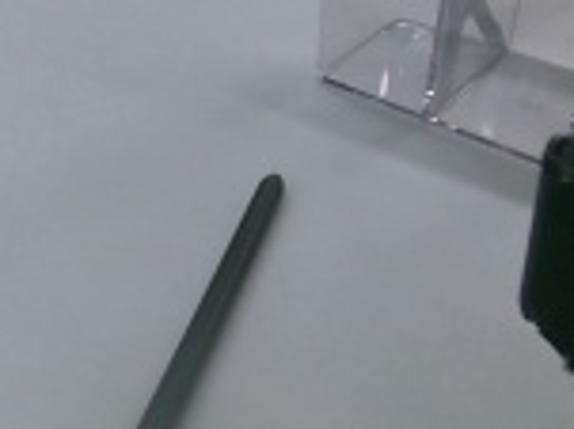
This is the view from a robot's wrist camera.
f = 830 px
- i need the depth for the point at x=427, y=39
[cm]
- Around 25.8 cm.
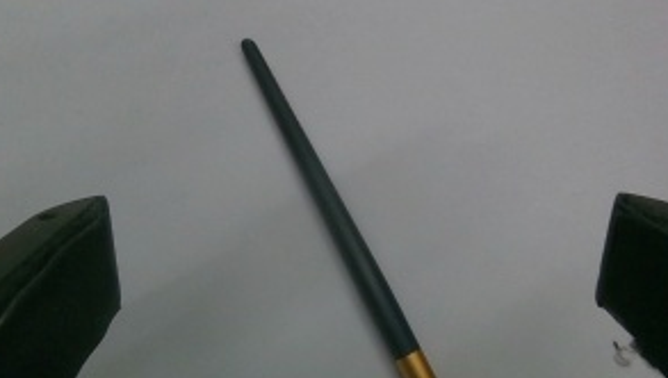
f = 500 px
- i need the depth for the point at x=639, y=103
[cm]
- Around 20.0 cm.
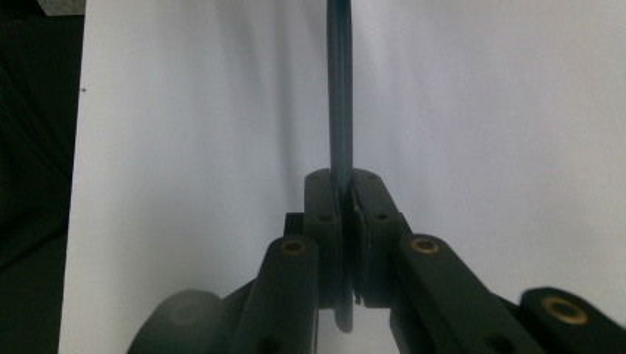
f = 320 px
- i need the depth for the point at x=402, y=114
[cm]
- Around 16.9 cm.
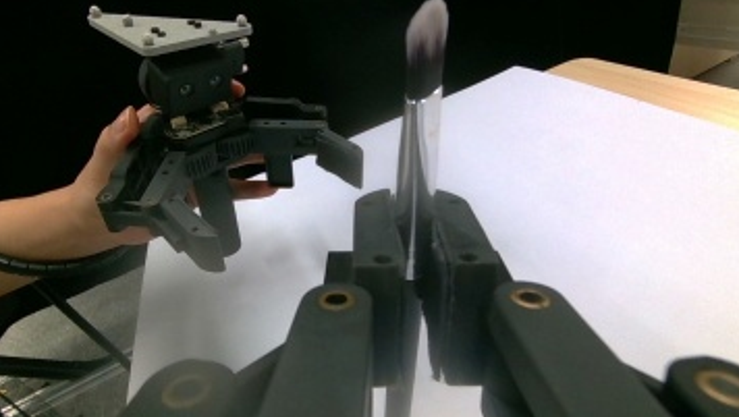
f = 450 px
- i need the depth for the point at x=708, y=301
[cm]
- Around 24.6 cm.
